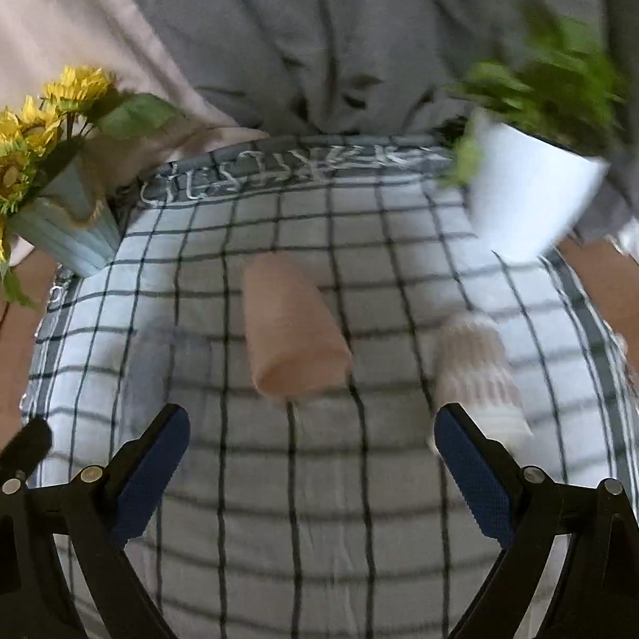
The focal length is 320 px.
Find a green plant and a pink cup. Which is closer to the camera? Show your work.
Green plant: pixel (541, 106), depth ≈ 16.6 cm
Pink cup: pixel (299, 353), depth ≈ 20.9 cm
Compare the depths: 16.6 < 20.9
Answer: green plant
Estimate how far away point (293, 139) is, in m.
0.39
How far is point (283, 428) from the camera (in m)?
0.25
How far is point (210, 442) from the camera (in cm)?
25.1
